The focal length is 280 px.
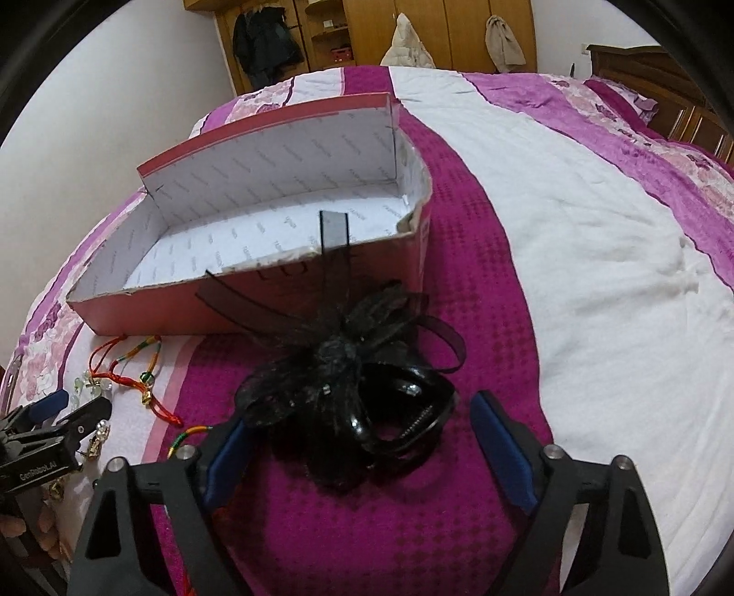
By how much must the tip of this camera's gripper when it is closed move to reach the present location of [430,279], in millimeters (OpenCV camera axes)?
(32, -57, 17)

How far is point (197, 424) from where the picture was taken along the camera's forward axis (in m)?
0.11

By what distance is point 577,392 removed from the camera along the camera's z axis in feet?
0.30

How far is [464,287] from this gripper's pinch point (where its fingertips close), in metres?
0.07

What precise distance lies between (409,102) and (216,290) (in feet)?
2.76

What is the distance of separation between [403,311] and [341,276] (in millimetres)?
26

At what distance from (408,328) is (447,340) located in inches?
1.24

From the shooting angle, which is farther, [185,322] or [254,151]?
[254,151]

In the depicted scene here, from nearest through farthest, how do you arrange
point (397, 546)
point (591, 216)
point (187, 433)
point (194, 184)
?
point (397, 546) → point (187, 433) → point (591, 216) → point (194, 184)

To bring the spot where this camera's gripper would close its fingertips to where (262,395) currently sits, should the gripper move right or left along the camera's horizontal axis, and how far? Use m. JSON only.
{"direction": "left", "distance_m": 0.036}

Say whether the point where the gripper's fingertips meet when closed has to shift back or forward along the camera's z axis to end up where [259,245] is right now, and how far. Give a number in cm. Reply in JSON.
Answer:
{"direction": "forward", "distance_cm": 6.2}

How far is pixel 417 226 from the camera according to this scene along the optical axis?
0.10 metres

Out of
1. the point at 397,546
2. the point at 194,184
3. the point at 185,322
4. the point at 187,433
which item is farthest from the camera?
the point at 194,184

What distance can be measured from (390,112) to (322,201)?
0.10 meters

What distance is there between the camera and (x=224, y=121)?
78.4 cm

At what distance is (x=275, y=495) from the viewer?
0.09m

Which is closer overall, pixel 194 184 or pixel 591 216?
pixel 591 216

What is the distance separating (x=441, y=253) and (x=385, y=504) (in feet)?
0.44

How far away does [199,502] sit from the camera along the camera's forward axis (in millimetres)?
51

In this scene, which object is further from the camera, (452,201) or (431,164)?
(431,164)

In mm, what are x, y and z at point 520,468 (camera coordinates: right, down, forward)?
(44, 43, 63)

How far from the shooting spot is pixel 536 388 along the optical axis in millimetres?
97

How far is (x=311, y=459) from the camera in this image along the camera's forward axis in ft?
0.28

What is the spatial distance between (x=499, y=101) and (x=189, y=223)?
35.46 inches

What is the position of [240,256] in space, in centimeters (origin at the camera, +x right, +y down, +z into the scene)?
(-9.2, -4.5, 18.7)

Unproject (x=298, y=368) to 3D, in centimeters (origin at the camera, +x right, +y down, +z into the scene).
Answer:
(-2.2, 1.6, 8.8)

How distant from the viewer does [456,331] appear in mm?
122
